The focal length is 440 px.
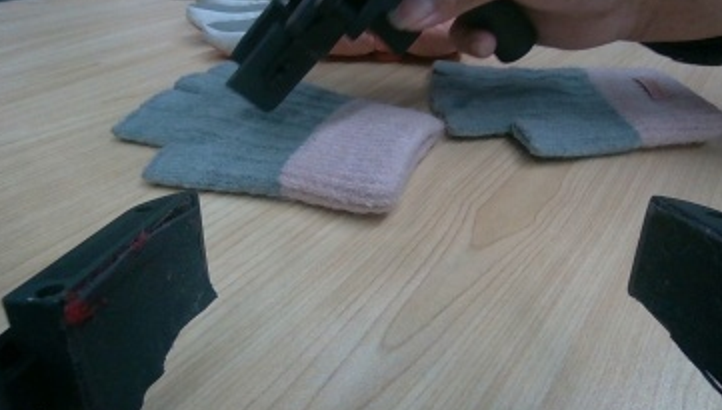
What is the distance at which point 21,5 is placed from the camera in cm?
39.3

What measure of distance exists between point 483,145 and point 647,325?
0.12m

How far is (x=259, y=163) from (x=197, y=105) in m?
0.07

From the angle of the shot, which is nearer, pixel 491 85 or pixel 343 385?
pixel 343 385

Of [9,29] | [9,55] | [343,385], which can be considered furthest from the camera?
[9,29]

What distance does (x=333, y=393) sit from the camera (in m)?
0.13

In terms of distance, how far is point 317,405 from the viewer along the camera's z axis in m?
0.13

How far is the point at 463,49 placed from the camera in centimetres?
22.7

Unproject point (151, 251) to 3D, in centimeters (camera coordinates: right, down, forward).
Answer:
(-3.6, 0.8, 7.6)

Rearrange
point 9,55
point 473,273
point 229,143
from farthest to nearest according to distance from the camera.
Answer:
point 9,55
point 229,143
point 473,273

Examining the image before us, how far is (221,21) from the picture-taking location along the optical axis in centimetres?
30.6

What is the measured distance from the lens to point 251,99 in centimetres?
20.7

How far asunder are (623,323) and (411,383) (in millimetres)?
79

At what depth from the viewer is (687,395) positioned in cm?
13.0

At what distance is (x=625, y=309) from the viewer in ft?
0.50

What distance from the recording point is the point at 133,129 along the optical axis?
227 millimetres

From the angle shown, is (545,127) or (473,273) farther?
(545,127)

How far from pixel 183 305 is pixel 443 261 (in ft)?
0.35

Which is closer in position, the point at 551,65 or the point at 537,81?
the point at 537,81

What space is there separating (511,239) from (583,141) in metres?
0.08

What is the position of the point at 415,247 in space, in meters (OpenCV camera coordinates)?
(0.022, 0.017, 0.175)

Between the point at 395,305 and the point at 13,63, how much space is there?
1.042 ft

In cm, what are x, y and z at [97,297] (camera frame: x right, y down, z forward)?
(-3.8, 1.3, 6.4)
